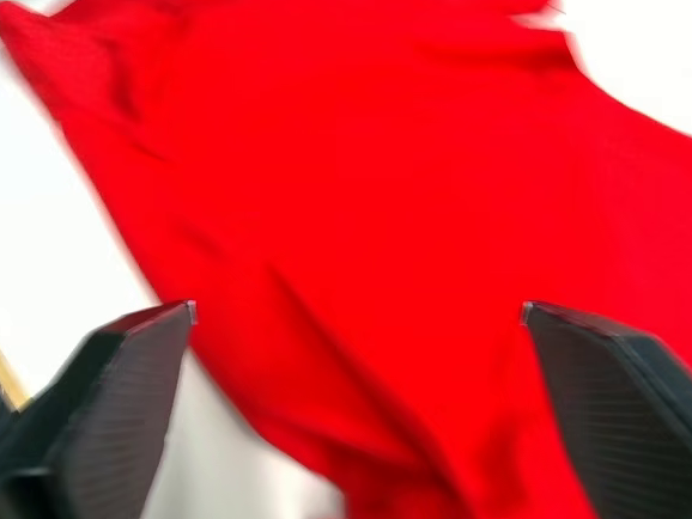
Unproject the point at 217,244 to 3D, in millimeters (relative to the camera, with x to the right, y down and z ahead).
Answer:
(-59, -7, 214)

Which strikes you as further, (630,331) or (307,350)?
(307,350)

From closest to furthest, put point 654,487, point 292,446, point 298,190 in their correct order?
1. point 654,487
2. point 292,446
3. point 298,190

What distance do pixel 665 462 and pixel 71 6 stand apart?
392mm

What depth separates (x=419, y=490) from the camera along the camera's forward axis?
16.1 cm

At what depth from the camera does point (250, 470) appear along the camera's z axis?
0.165 metres

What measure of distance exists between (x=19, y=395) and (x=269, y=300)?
103 mm

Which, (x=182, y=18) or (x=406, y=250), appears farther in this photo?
(x=182, y=18)

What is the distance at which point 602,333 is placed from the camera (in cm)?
7.5

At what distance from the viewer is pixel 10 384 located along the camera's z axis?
0.174 m

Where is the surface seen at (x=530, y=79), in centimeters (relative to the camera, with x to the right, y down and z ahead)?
(11.2, -10.9, 28.5)

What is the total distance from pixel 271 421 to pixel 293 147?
0.146 meters

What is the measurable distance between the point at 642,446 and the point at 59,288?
0.717 ft

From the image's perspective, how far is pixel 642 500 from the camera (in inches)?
2.57

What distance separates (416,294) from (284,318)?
5.8 cm

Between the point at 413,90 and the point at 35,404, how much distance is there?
26.6 centimetres

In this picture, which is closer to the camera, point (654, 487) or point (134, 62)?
point (654, 487)

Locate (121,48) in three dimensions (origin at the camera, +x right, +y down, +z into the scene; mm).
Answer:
(-141, -132, 289)

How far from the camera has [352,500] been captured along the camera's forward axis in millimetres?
162

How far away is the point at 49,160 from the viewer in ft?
0.796

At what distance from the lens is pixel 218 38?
0.294 meters

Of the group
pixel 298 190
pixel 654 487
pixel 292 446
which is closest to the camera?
pixel 654 487

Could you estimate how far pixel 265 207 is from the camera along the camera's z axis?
0.752ft
